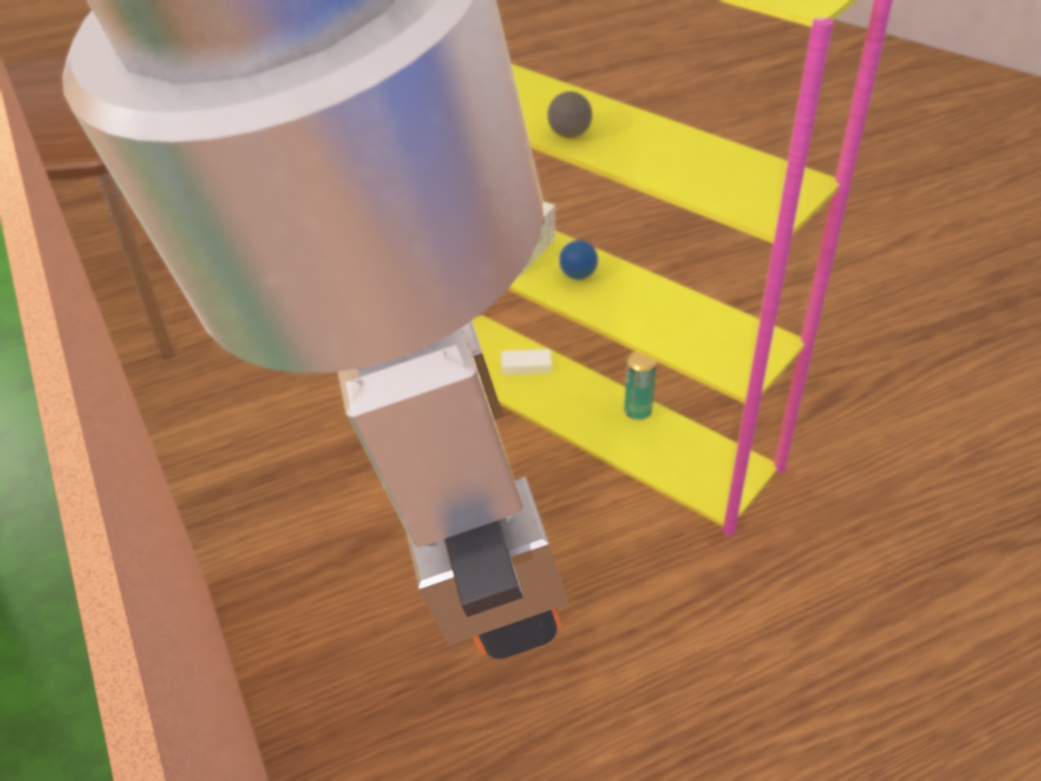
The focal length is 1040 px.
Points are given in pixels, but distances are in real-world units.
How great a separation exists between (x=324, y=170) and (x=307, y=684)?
4.984 ft

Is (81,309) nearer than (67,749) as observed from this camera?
No

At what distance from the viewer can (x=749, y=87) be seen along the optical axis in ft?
9.399

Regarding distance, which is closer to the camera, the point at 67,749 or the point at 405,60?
the point at 405,60

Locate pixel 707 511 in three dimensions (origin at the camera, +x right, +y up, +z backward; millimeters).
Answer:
(319, -207, -1782)

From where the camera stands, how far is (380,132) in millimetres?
158

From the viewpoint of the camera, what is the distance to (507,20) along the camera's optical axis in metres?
3.201

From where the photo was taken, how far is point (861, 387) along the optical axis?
78.94 inches

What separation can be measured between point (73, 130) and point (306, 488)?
2.508 ft

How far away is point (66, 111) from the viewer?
191.7 centimetres

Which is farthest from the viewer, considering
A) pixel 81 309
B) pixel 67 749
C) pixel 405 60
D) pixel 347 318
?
pixel 81 309

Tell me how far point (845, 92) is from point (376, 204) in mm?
2921

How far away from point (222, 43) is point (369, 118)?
0.92 inches

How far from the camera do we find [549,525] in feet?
5.840

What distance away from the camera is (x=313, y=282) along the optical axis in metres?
0.174

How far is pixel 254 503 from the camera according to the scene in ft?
6.003

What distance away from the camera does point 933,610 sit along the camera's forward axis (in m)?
1.640

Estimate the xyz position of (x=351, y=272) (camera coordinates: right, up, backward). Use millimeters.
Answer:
(-28, 20, -173)

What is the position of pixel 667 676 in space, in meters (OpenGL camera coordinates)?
(0.221, -0.430, -1.567)

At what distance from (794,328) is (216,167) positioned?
2.070 meters

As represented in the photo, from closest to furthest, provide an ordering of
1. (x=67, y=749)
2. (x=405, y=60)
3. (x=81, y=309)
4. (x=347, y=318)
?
(x=405, y=60)
(x=347, y=318)
(x=67, y=749)
(x=81, y=309)

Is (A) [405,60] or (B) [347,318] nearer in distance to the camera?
(A) [405,60]

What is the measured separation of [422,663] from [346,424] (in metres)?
0.542
